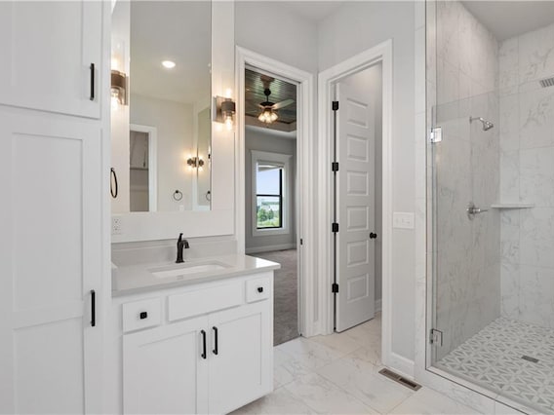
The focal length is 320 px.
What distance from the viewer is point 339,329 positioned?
2981mm

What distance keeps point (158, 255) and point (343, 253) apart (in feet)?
5.63

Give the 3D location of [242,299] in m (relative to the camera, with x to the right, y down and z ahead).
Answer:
(-0.19, 0.51, 1.76)

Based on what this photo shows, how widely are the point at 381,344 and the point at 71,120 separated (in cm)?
258

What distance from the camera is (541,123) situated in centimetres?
240

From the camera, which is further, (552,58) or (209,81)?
(552,58)

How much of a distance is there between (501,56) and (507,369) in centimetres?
294

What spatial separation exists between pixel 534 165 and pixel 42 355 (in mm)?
3460

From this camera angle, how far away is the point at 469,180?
8.45 feet

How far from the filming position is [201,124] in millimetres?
2240

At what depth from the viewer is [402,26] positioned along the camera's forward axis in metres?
2.28

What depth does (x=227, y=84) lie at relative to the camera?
2.34 metres

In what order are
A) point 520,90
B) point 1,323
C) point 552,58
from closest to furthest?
point 1,323 → point 520,90 → point 552,58

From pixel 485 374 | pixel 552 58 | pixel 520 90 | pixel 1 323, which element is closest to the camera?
pixel 1 323

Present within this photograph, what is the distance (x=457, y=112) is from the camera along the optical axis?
2.34 metres

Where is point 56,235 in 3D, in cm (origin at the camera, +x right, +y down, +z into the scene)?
(-81, 10, 116)

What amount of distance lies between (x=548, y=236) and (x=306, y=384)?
7.07ft

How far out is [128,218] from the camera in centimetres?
193

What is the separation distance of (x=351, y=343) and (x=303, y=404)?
0.98 meters

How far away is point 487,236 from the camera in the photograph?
110 inches

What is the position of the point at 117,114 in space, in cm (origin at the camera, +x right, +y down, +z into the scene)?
(-97, -57, 192)

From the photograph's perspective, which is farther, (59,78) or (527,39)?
(527,39)
